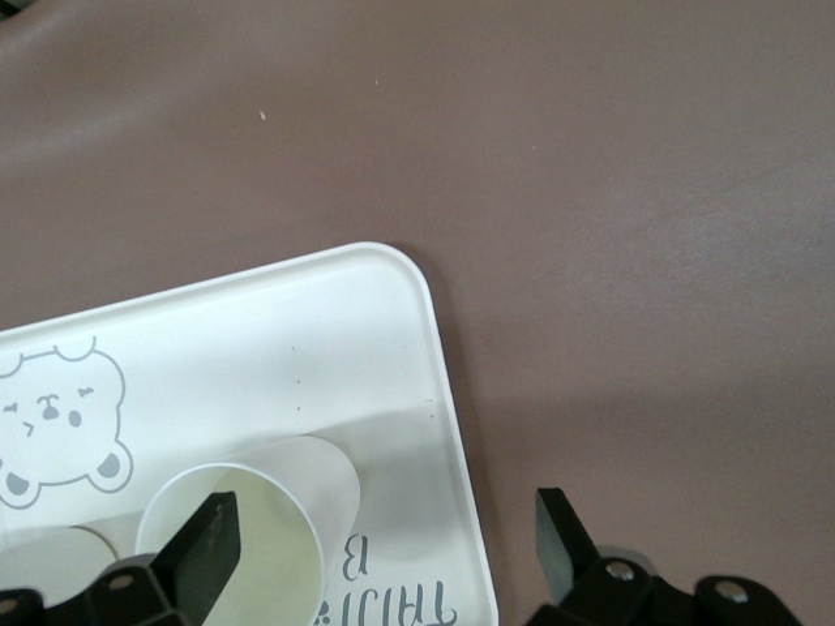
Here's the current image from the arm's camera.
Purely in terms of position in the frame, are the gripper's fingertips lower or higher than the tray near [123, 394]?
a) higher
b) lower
b) lower
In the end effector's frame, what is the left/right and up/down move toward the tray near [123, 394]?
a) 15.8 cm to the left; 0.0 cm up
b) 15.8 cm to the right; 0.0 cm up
a) 15.8 cm to the left; 0.0 cm up
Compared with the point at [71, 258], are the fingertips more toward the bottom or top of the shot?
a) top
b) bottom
b) bottom
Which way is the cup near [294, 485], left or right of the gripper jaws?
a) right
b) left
b) left
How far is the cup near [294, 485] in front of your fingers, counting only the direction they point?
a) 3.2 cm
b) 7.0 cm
a) 3.2 cm
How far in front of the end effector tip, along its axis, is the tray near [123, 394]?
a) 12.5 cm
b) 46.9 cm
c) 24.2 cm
a) 12.5 cm
